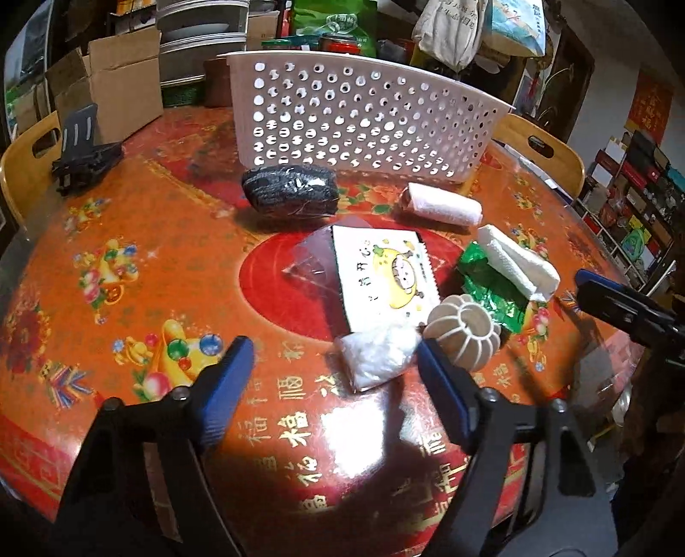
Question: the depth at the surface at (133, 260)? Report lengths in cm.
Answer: 15.5

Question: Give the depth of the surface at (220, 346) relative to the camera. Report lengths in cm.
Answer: 12.8

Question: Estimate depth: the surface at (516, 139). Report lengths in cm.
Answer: 64.6

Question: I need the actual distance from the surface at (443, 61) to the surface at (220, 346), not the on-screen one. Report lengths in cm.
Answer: 106.1

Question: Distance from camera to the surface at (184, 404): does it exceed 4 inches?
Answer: no

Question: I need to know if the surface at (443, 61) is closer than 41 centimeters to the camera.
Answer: no

